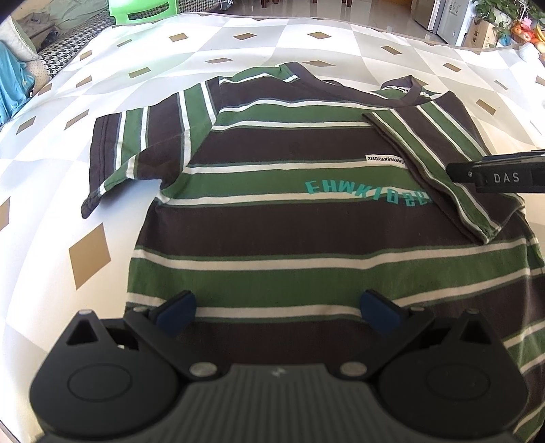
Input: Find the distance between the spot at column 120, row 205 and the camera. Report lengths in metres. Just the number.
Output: 0.191
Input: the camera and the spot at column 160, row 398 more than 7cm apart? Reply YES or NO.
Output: NO.
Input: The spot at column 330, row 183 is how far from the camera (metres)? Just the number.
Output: 0.192
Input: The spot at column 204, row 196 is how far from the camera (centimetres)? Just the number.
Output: 18.7
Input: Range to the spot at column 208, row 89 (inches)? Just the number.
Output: 9.8
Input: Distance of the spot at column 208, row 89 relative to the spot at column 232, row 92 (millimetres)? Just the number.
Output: 31
